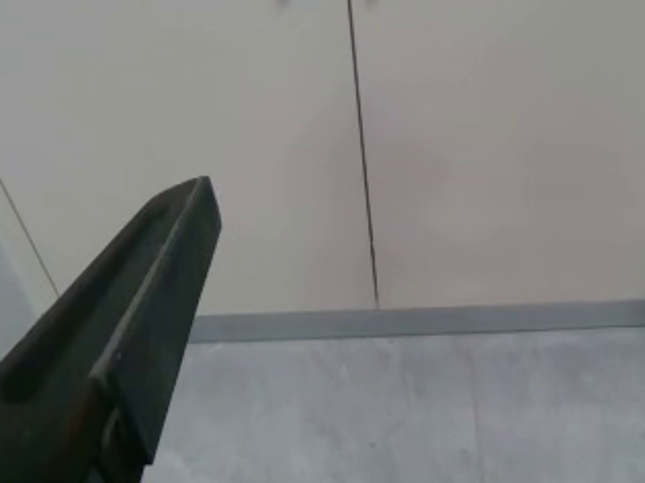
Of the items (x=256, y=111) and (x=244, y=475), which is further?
(x=244, y=475)

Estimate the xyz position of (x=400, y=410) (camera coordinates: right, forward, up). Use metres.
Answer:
(0.107, 0.895, -0.227)

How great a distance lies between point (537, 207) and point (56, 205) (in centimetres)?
55.4

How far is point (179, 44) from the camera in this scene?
0.657 meters

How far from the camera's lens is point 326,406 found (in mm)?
913

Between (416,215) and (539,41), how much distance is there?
0.249m

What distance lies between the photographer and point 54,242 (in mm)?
833

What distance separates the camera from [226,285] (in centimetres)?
87.3

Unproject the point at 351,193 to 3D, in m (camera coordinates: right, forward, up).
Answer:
(0.035, 0.765, 0.056)

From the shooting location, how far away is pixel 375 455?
0.849 meters

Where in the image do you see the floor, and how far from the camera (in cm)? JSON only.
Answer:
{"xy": [439, 443], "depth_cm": 85.0}

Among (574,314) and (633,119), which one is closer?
(633,119)

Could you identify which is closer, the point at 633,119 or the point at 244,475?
the point at 633,119

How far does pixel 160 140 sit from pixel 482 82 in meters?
0.344

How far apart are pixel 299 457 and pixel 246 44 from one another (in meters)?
0.513

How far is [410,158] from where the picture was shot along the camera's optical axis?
0.728 meters

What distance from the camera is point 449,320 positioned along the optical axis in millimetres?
969

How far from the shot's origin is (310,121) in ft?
2.311

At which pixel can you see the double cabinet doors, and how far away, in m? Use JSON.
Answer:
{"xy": [357, 74], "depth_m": 0.665}
